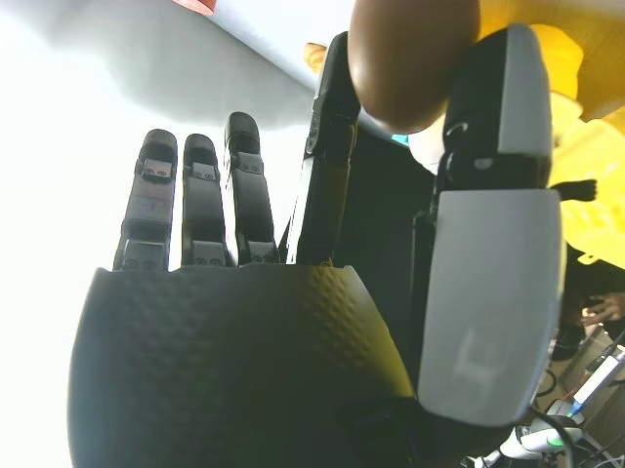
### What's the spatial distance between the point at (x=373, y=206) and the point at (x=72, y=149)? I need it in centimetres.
59.7 cm

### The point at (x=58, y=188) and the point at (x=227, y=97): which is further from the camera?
The point at (x=227, y=97)

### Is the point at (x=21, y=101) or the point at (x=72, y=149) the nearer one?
The point at (x=21, y=101)

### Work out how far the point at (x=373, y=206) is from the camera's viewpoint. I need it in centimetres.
74.1 cm

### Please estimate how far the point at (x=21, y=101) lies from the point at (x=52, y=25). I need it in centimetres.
5.9 cm

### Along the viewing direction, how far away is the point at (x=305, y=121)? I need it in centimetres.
49.2 cm

